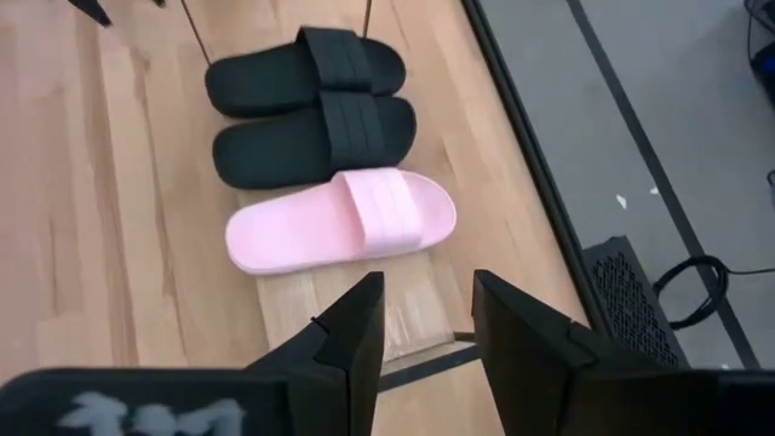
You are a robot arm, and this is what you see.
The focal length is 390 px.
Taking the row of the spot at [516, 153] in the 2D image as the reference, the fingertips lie below it.
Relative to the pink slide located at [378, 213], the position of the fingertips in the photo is lower.
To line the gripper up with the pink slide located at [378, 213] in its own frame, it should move 22 millimetres to the left and 81 millimetres down.
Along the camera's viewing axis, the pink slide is 407 millimetres out.
